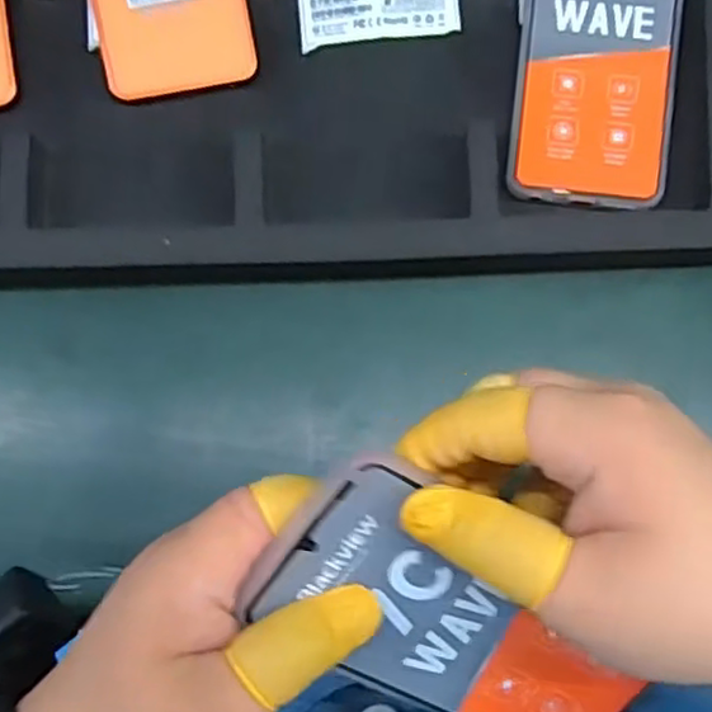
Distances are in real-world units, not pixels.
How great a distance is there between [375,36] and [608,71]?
0.123 meters

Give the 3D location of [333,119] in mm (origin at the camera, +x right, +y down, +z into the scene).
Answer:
(-10, -120, 442)

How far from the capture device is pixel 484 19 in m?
0.444

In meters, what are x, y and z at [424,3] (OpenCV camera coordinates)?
(0.038, -0.183, 0.450)

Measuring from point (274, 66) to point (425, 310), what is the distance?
0.149 m

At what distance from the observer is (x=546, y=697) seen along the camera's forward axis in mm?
304

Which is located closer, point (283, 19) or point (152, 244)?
point (152, 244)

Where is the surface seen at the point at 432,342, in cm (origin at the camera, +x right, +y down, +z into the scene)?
(4.1, -0.6, 43.4)

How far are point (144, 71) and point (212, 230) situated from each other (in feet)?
0.318

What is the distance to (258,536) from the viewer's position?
10.44 inches

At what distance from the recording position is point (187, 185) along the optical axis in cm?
42.6

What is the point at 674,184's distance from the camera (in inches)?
16.41

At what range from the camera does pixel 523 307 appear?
43.0 cm

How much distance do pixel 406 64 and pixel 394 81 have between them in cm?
1.2

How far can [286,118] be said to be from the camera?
1.448 ft

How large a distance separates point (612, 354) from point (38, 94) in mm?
326

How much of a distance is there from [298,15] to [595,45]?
0.509ft

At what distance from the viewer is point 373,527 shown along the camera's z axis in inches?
10.31

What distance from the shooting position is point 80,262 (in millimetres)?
413
